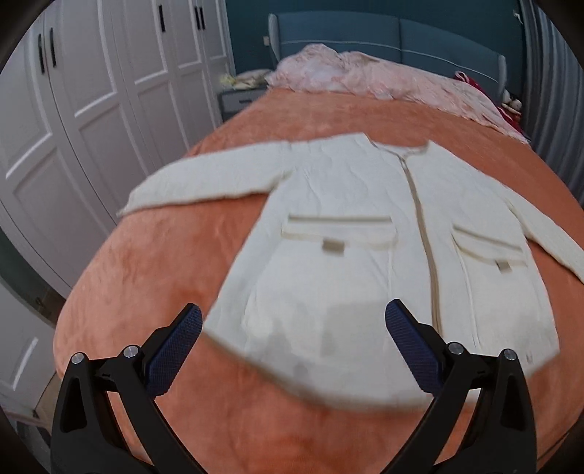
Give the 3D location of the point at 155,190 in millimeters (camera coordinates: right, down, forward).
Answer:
(-312, -106, 435)

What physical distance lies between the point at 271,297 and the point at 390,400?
0.170m

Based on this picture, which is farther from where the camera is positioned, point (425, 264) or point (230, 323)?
point (425, 264)

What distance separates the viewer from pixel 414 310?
220 mm

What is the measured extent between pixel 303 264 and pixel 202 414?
21.8cm

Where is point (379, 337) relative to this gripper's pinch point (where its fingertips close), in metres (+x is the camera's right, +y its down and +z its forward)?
(0.089, 0.068, 0.071)

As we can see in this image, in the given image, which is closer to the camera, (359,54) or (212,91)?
(359,54)

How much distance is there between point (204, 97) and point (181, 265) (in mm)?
1612

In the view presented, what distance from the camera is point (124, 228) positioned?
379 millimetres

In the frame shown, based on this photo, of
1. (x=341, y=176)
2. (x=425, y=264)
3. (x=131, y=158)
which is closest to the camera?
(x=425, y=264)

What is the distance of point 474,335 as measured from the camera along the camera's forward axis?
7.00 inches

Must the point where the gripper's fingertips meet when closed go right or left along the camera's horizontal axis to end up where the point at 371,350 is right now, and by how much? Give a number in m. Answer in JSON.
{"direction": "right", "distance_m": 0.079}

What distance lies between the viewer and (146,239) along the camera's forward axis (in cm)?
35.1

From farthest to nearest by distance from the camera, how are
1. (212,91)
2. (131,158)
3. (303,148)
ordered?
(212,91) → (131,158) → (303,148)

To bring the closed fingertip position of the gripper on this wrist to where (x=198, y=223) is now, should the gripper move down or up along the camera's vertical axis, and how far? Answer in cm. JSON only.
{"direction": "up", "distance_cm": 5.9}

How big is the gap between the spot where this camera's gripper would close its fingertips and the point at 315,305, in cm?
11.3

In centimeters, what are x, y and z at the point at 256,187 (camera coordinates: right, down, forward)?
(-6.4, -8.8, 39.0)

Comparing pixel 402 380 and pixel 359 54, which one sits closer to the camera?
pixel 402 380

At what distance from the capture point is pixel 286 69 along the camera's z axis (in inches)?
44.36

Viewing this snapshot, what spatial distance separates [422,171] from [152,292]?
55.6 cm

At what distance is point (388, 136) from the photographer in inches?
23.56

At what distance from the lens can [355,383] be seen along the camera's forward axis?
173mm

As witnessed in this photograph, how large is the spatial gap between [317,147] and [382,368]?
46.2 centimetres

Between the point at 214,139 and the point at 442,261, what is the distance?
2.259ft

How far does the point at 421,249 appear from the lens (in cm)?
28.1

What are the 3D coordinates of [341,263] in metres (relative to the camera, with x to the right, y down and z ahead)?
(0.060, 0.032, 0.270)

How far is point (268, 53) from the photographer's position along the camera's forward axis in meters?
1.417
